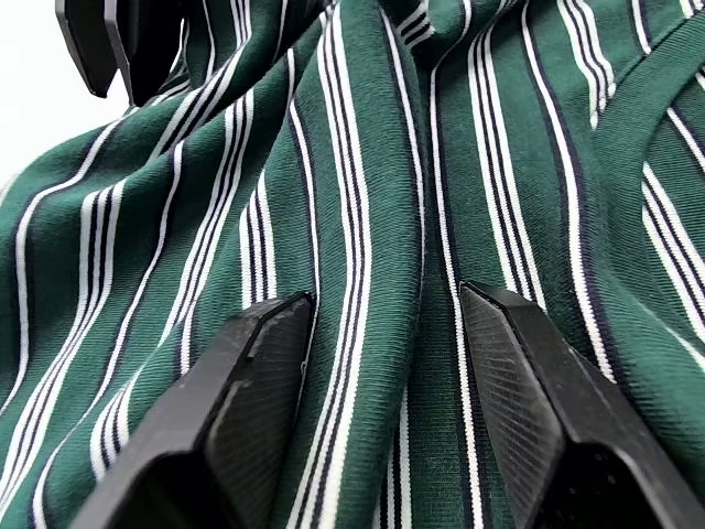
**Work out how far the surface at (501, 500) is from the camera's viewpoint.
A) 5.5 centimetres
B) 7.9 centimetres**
B

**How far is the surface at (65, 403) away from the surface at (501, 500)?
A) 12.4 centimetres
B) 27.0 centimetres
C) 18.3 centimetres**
A

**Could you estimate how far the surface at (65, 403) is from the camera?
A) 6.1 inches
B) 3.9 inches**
B

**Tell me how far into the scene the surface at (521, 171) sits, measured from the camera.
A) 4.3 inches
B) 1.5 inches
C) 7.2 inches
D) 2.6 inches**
A

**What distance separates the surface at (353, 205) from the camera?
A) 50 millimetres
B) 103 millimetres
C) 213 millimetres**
B

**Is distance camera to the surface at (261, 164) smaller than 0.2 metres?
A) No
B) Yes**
B

